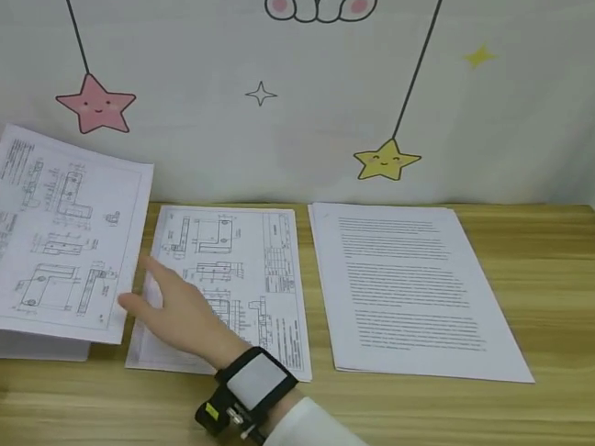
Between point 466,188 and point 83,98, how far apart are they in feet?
1.887

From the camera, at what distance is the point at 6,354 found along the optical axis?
0.476m

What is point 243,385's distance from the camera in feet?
1.300

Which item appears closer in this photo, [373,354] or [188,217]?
[373,354]

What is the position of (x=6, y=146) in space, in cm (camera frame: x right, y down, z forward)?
(-37.1, -10.9, 51.0)

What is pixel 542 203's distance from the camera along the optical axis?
81.8 cm

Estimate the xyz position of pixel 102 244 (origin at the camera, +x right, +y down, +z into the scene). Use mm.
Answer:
(-250, 32, 549)

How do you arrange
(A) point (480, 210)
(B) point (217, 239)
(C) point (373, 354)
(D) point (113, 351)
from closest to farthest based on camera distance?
(D) point (113, 351) → (C) point (373, 354) → (B) point (217, 239) → (A) point (480, 210)

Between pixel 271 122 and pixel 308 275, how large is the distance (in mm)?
239

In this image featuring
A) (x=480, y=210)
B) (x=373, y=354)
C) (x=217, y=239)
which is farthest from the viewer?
(x=480, y=210)

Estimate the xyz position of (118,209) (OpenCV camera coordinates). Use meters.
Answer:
(-0.243, -0.019, 0.582)

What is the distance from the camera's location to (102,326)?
1.526 feet

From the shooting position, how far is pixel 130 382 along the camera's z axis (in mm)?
488

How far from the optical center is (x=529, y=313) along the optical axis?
0.641m

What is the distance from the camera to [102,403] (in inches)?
18.20

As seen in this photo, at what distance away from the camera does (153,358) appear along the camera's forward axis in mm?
506

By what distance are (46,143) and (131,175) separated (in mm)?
125

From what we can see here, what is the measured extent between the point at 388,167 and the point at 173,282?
38.2 cm

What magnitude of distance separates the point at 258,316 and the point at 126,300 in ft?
0.596

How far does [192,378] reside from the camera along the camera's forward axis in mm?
513

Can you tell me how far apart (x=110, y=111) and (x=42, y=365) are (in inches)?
14.35
